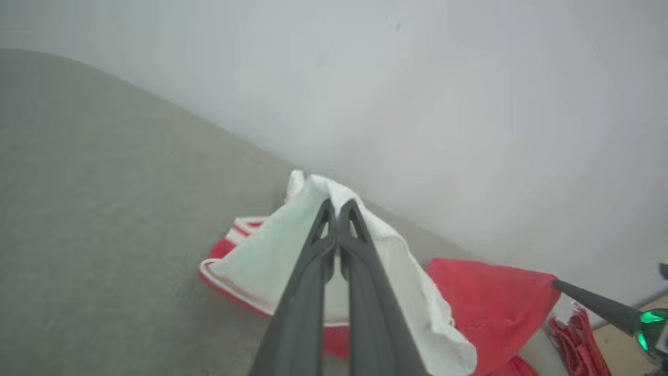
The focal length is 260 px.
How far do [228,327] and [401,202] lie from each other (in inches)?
20.20

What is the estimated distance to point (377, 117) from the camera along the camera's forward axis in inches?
19.69

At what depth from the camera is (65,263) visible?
147 millimetres

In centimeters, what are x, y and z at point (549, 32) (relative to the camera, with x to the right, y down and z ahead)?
(37.4, -28.9, 41.2)

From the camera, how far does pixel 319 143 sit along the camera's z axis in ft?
1.73

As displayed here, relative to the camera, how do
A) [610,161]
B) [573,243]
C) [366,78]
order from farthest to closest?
[573,243], [610,161], [366,78]

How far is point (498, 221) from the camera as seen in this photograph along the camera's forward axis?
664 mm

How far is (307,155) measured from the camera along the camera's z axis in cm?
54.0

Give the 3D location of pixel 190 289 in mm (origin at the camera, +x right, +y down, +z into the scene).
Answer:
(-102, 64, 177)

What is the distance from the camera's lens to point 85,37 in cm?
39.4

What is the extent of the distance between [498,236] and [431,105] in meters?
0.45

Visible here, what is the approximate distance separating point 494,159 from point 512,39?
0.24 meters

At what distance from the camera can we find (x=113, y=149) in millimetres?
226

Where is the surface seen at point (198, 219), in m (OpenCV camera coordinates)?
(-0.119, 0.018, 0.219)

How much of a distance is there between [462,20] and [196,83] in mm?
472

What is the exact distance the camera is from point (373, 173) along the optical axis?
570mm

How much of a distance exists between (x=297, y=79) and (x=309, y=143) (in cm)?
12.5

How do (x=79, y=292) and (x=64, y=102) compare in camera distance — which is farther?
(x=64, y=102)

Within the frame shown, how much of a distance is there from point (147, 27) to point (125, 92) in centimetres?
17.7

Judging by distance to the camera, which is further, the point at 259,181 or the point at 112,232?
the point at 259,181

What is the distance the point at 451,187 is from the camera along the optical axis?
600 mm

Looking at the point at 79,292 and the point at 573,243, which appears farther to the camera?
the point at 573,243

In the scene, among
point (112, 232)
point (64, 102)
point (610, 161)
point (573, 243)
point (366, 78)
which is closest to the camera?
point (112, 232)
